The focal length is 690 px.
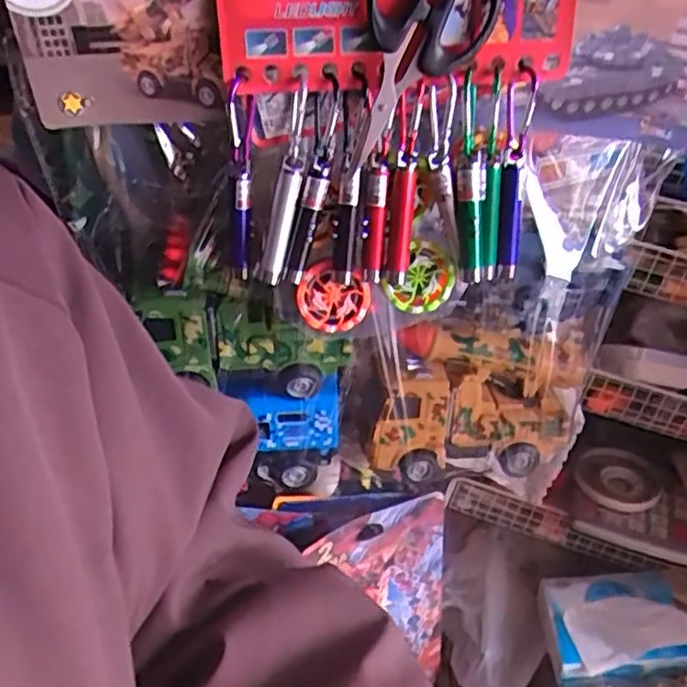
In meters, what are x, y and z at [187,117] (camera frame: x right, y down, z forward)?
(-0.084, -0.122, 0.371)

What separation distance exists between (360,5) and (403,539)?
421 mm

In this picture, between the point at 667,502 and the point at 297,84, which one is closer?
the point at 297,84

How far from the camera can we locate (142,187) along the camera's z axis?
1.358ft

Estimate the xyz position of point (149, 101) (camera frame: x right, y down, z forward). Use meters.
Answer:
(-0.101, -0.127, 0.360)

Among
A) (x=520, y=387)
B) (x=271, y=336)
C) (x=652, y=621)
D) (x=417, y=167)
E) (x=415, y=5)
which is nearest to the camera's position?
(x=415, y=5)

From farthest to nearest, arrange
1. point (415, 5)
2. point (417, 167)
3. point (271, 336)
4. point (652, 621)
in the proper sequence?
point (652, 621) > point (271, 336) > point (417, 167) > point (415, 5)

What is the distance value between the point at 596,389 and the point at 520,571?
23.4 centimetres

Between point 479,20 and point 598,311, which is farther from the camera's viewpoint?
point 598,311

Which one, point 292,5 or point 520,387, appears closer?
point 292,5

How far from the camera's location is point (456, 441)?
0.509 m

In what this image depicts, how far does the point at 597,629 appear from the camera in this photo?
609 mm

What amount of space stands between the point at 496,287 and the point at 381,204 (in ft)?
0.334

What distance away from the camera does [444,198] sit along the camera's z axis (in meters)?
0.367

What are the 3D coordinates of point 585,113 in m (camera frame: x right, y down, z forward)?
(0.135, -0.129, 0.382)

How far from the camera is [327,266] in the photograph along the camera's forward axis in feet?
1.261

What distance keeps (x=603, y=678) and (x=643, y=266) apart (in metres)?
0.366

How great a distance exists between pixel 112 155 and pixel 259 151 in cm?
8.9

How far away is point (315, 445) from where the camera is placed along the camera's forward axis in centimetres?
49.1

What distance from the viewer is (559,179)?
1.600 ft

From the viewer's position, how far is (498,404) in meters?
0.497

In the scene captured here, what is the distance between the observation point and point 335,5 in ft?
1.078

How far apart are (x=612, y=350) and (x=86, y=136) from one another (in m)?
0.455
